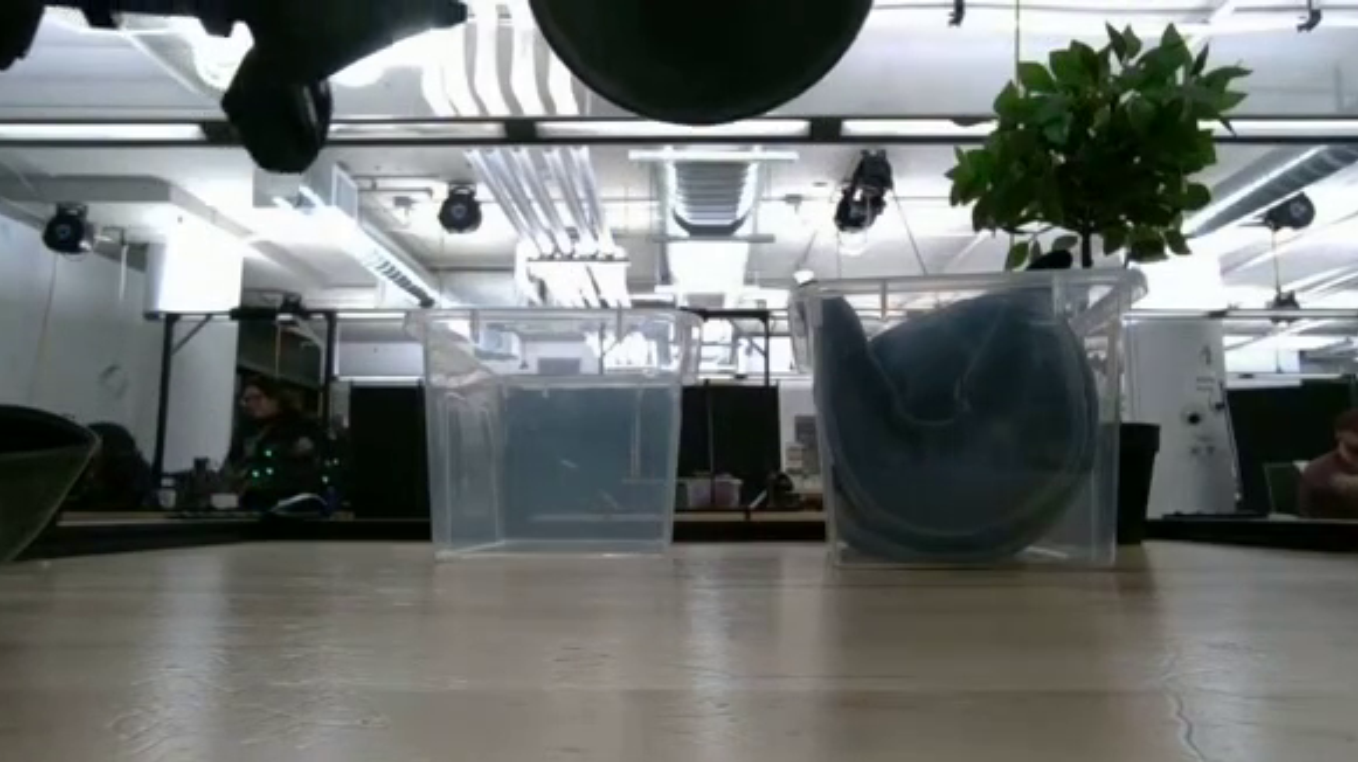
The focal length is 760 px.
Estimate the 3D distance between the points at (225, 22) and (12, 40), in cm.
12.2
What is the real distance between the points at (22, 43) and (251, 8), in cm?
13.5
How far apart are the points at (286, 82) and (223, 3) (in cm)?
3.8
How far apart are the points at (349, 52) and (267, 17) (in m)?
0.040
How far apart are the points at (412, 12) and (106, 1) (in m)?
0.116
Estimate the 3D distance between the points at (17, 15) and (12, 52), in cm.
1.7
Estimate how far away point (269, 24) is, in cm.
33.7
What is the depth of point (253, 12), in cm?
32.6
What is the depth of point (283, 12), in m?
0.339
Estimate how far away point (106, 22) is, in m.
0.310
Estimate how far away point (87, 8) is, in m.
0.305
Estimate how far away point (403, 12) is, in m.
0.343
